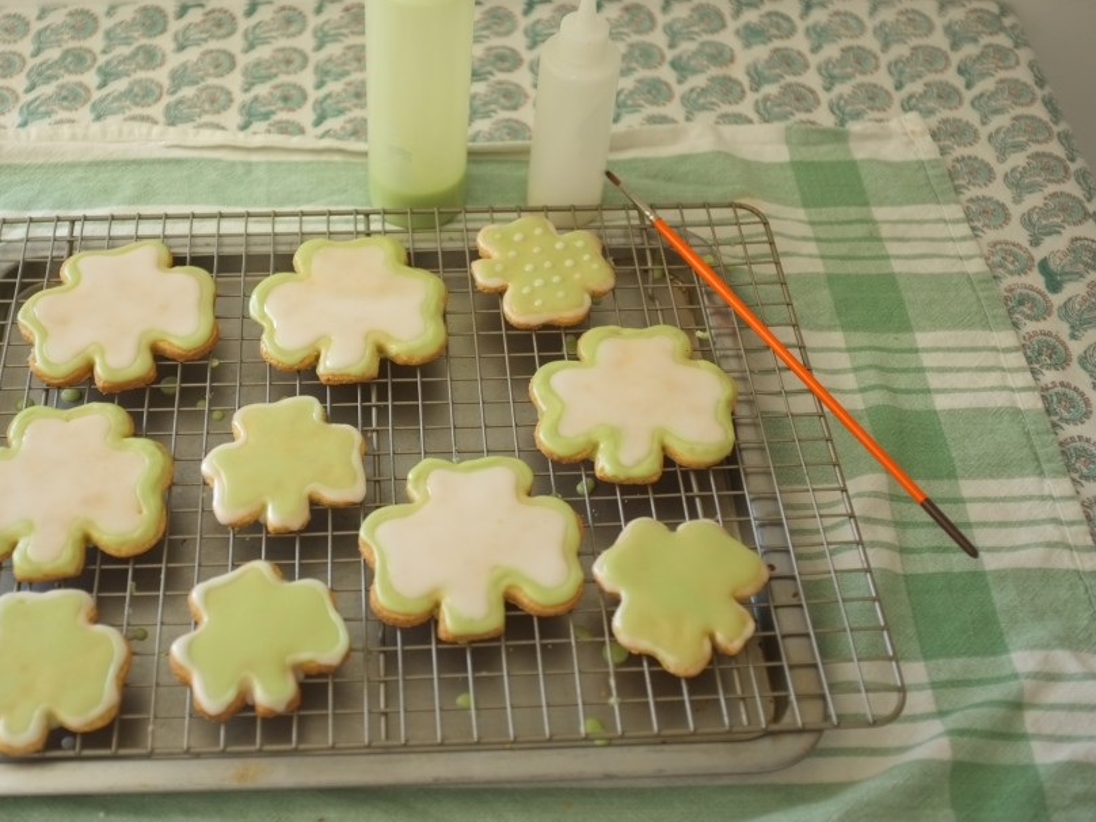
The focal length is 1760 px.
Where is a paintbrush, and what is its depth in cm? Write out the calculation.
Location: (796, 368)
Edge pixels: (608, 171), (977, 554)
Size in the image = √((977 − 608)² + (554 − 171)²) = 532 px
Physical size ≈ 22.2 cm
Distance = focal length × physical size ÷ size in the image = 1760 × 22.2 ÷ 532 = 73.4 cm
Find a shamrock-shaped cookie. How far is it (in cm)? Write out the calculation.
Location: (472, 548)
Edge pixels: (364, 556), (578, 540)
Size in the image = √((578 − 364)² + (556 − 540)²) = 215 px
Physical size ≈ 8.3 cm
Distance = focal length × physical size ÷ size in the image = 1760 × 8.3 ÷ 215 = 67.9 cm
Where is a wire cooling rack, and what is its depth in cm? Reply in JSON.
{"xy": [399, 422], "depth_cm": 74.3}
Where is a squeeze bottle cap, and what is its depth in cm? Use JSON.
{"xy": [583, 31], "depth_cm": 75.0}
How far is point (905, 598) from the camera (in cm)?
70.8
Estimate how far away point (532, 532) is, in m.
0.685
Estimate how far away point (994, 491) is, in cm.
73.5
